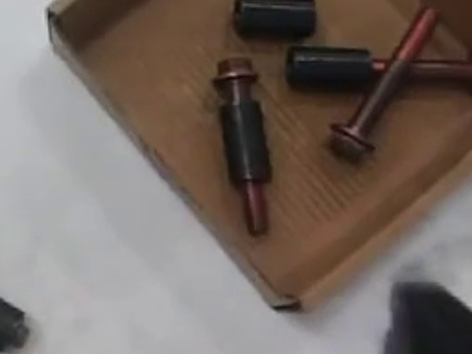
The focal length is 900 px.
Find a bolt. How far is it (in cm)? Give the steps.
Position in the image: (351, 142)
Edges: (338, 156), (436, 25)
Apparent size = √((436 − 338)² + (156 − 25)²) = 164 px
Physical size ≈ 7.4 cm
Depth = focal length × physical size ÷ apparent size = 900 × 7.4 ÷ 164 = 40.6 cm
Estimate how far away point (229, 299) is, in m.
0.38
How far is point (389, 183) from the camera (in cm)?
39.6
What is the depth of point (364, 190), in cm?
39.4
